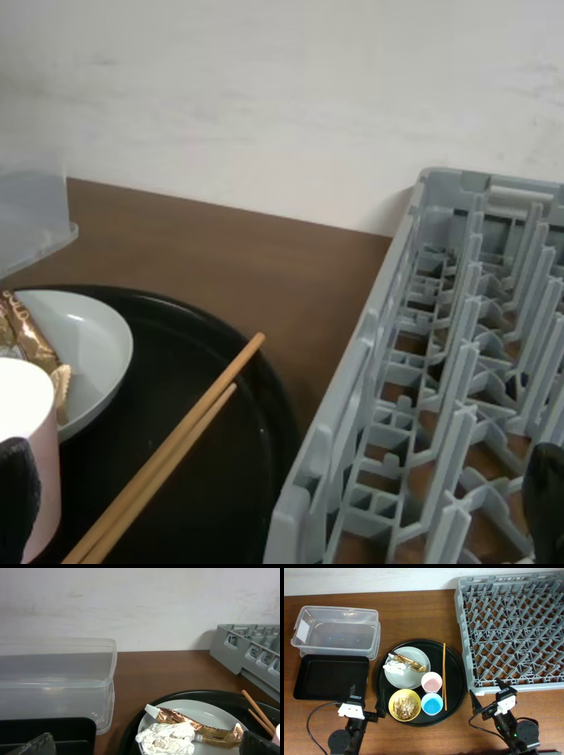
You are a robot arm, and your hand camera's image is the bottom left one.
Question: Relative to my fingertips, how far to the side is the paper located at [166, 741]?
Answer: Right by 2.5 cm

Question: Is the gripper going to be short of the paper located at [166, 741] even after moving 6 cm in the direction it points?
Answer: Yes

